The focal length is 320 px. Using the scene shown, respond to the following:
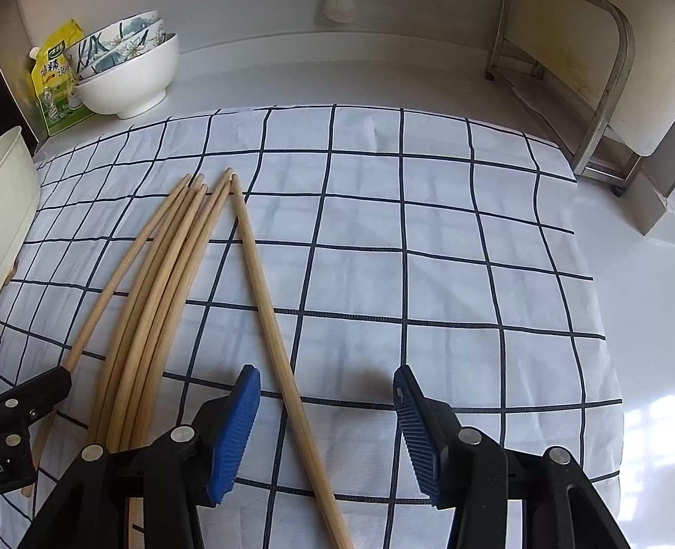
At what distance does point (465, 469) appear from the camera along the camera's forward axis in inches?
2.49

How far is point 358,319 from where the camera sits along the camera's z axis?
14.0 centimetres

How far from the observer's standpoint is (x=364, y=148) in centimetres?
19.8

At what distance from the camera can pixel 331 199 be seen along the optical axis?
18.3 cm

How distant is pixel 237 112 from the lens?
8.20 inches

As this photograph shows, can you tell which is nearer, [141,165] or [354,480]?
[354,480]

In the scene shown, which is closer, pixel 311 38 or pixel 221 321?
pixel 221 321

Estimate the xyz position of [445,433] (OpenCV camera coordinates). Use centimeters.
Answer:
(3.0, 4.2, 7.4)

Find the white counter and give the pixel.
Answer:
(659,362)

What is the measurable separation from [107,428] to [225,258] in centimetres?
10.8

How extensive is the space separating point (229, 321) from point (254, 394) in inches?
1.81

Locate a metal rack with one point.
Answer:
[581,74]

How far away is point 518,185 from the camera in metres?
0.179

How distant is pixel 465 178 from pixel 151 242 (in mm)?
201

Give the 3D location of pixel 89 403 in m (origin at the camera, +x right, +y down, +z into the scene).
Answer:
(-0.127, 0.063, 0.114)

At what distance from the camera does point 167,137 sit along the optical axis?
213 millimetres

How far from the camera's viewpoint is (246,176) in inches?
7.76

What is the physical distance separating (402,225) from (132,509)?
0.197m

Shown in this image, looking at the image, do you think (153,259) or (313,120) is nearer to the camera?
(153,259)
